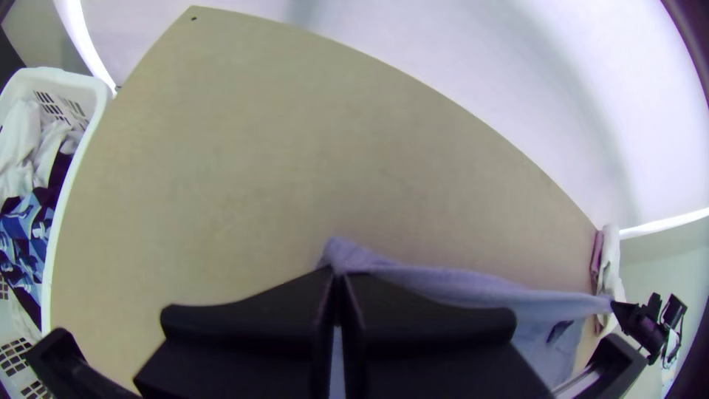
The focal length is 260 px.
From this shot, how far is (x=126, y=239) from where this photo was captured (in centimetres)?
15.4

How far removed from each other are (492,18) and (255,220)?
349mm

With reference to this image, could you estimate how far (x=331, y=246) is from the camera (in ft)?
0.645

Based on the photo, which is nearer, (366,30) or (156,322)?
(156,322)

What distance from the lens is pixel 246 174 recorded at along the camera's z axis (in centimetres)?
19.4

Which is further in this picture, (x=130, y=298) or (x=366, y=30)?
(x=366, y=30)

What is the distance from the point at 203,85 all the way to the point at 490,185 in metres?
0.335

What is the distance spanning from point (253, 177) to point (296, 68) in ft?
0.398

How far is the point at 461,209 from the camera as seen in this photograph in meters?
0.252

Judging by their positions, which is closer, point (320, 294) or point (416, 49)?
point (320, 294)

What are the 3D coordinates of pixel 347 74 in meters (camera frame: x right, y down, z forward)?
(0.011, -0.135, 0.242)

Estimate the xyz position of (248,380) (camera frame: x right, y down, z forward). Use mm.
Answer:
(-15, 29, 33)

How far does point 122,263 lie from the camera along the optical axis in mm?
149

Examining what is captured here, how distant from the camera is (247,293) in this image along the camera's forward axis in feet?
0.581

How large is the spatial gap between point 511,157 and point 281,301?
0.374 metres

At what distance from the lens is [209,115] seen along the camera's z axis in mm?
193

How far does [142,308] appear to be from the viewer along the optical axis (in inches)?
5.79
